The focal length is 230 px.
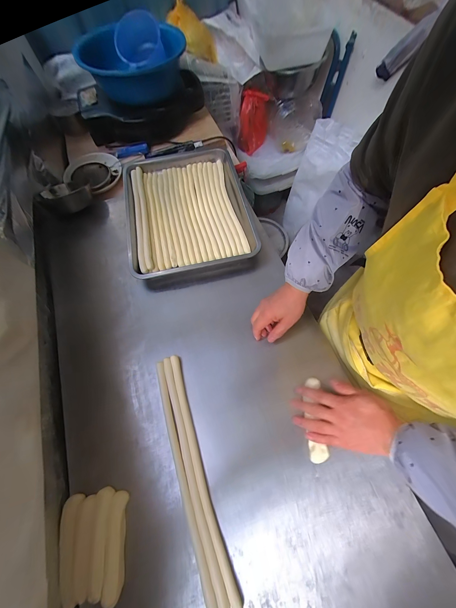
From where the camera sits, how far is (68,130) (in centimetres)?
86.3

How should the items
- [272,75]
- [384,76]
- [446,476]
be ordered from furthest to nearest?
[272,75] → [384,76] → [446,476]

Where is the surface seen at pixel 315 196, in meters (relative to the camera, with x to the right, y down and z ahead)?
(0.437, -0.538, 1.142)

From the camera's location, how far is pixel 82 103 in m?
0.77

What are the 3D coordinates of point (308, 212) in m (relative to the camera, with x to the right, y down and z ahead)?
(0.445, -0.501, 1.254)

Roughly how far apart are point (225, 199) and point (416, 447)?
71.7 cm

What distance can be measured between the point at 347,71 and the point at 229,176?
33.23 inches

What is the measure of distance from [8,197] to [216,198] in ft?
1.64

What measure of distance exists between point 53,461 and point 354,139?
1454 millimetres

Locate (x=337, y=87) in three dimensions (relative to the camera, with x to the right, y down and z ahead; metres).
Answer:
(0.507, -1.003, 1.058)

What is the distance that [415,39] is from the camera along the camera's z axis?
74.3 cm

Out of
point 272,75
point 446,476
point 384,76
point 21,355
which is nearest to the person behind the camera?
point 446,476

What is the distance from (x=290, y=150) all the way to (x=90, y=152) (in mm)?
986

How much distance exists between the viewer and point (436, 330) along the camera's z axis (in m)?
0.21

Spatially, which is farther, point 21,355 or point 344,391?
point 344,391

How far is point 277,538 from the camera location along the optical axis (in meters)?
0.40

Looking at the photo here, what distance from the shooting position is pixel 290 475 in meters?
0.43

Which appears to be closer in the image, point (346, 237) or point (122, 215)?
point (346, 237)

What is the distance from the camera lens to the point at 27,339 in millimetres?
402

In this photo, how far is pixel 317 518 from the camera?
1.339 ft

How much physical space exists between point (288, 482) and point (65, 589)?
400 millimetres

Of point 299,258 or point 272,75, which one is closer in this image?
point 299,258

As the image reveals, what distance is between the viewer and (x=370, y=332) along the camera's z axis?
356mm
